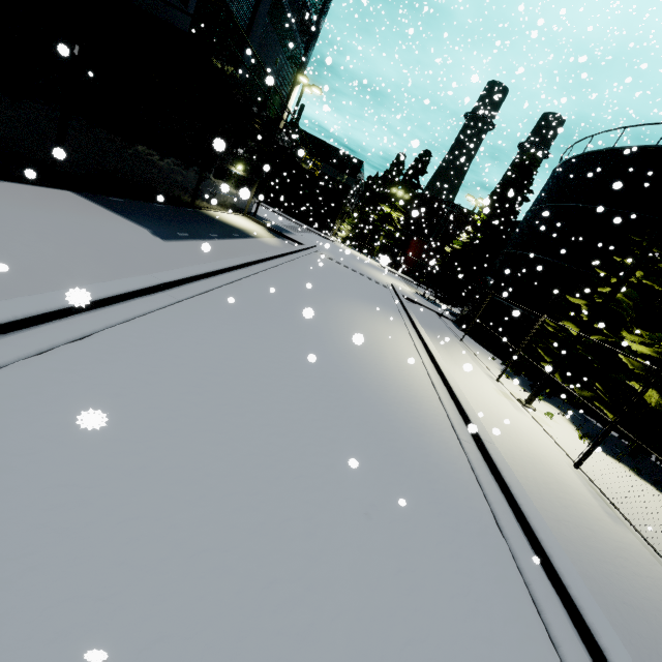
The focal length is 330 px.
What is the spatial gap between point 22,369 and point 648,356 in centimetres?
2083

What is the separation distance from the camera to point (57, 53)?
26.6 feet

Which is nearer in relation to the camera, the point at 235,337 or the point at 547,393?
the point at 235,337

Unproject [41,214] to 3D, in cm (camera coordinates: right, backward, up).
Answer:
(-639, -731, 257)

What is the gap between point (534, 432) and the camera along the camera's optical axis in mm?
9648

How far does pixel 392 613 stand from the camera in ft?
9.95

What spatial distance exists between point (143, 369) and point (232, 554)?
107 inches

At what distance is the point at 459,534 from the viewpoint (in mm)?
4414

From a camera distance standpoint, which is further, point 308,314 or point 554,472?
point 554,472

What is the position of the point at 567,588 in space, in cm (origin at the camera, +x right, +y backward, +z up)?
(288, -404, -314)

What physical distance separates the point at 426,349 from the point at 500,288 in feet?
37.5

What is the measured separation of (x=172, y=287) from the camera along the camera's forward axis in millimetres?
7094

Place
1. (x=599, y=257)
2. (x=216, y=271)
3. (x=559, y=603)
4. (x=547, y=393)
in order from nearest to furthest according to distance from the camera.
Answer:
(x=559, y=603) < (x=216, y=271) < (x=547, y=393) < (x=599, y=257)

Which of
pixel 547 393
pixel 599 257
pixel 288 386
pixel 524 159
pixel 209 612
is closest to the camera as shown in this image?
pixel 209 612

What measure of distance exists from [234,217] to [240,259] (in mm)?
11515

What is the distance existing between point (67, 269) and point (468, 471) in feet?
27.7

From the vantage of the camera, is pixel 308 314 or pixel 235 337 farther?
pixel 235 337

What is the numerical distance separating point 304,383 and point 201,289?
11.9 ft

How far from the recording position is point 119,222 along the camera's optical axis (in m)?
9.34

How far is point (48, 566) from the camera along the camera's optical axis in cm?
224

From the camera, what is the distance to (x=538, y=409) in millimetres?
12547

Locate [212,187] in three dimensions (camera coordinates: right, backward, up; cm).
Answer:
(-671, -1877, 812)

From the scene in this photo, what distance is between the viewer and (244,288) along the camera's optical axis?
9633mm
